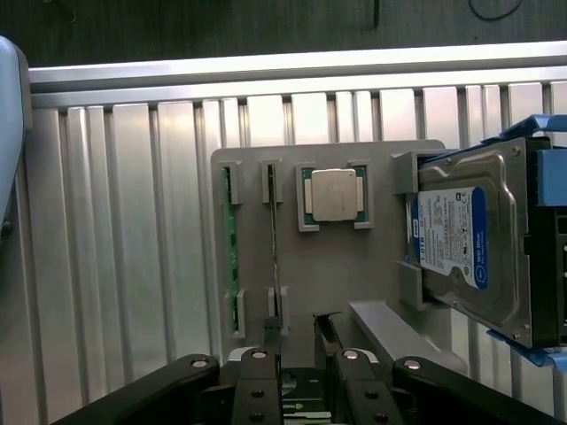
- width across the square silver processor seen at [333, 186]: 0.037 m
- the hard drive seen at [487, 247] to the square silver processor seen at [333, 186] dist: 0.131 m
- range to the square silver processor seen at [333, 186]: 0.293 m
